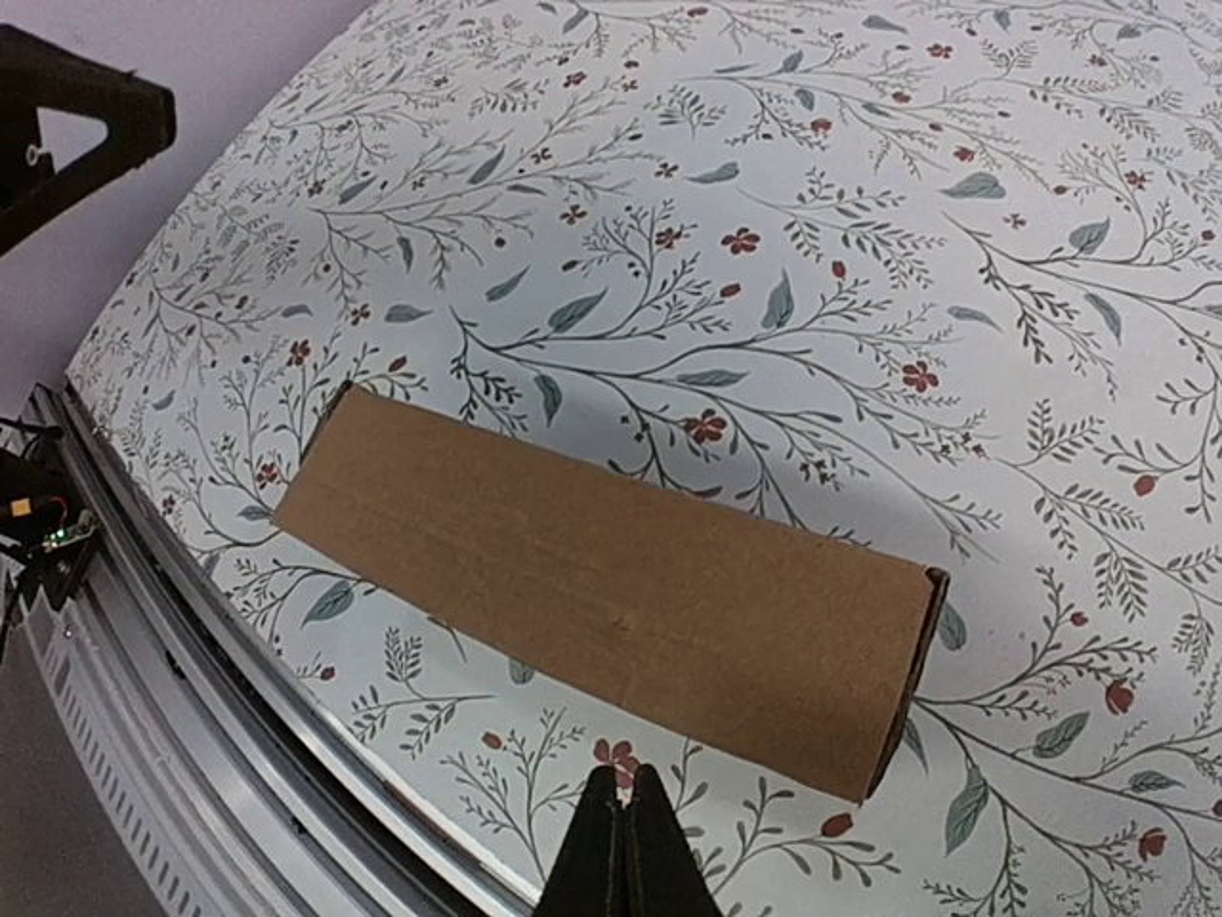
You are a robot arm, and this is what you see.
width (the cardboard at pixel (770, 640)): 0.049 metres
